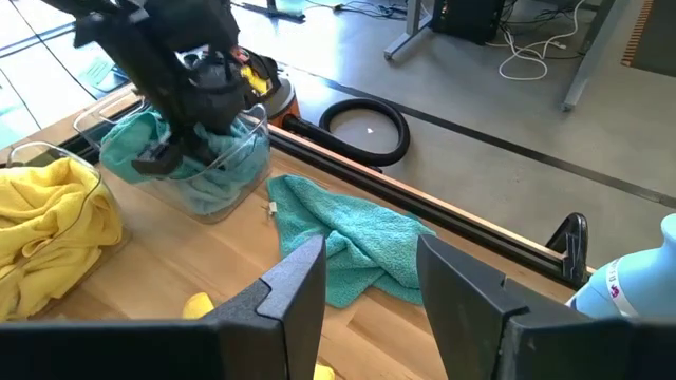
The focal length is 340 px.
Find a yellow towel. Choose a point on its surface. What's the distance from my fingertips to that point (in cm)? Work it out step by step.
Where the fingertips would meet: at (377, 248), depth ≈ 10.9 cm
Yellow towel: at (59, 216), depth ≈ 38.8 cm
Forward = object depth - fingertip depth = 38.8 - 10.9 = 27.9 cm
Right of the fingertips ≈ -33.7 cm
Down from the fingertips ≈ 1.2 cm
Total distance = √(forward² + right² + down²) = √(27.9² + (-33.7)² + 1.2²) = 43.8 cm
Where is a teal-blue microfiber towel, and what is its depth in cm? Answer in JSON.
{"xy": [370, 233], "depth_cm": 43.9}
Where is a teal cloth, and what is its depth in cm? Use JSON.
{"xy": [205, 188], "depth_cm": 44.8}
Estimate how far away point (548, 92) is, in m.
2.176
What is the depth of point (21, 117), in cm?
218.8
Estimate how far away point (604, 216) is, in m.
1.517
